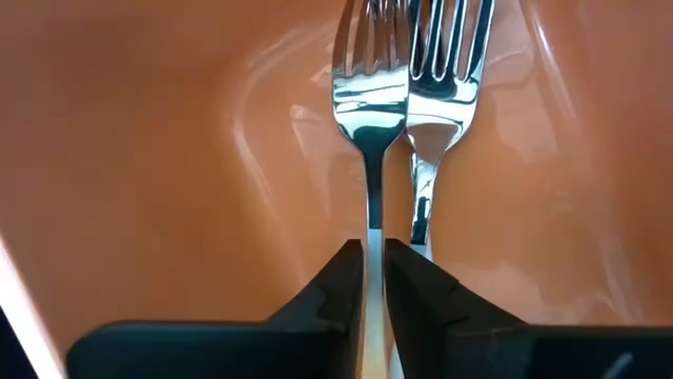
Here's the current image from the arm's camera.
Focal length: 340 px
Question: Which object has the greater depth, the spot at pixel (310,24) or the spot at pixel (639,113)?
Answer: spot at pixel (310,24)

Question: Along the viewing direction, how far away is the spot at pixel (360,183)? (in cm) Roughly is fine. Number only.
Answer: 13

Question: depth from camera for the silver fork at pixel (369,95)
(in cm) Roughly is fine. Number only.
Answer: 11

Question: i need the depth for the spot at pixel (610,276)
(in cm) Roughly is fine. Number only.
Answer: 11

Question: how far the spot at pixel (360,183) from the silver fork at pixel (369,95)
(in cm) Roughly is fine. Number only.
Answer: 3

Question: the depth at the spot at pixel (459,266)? (in cm) Roughly is fine. Number only.
Answer: 13

Question: Estimate the distance from the camera to the spot at pixel (116,142). (in cm) Roughly is fine. Number only.
Answer: 10

Question: Along the viewing direction, how far away is the spot at pixel (328,285)? (in cm) Roughly is fine. Number only.
Answer: 7

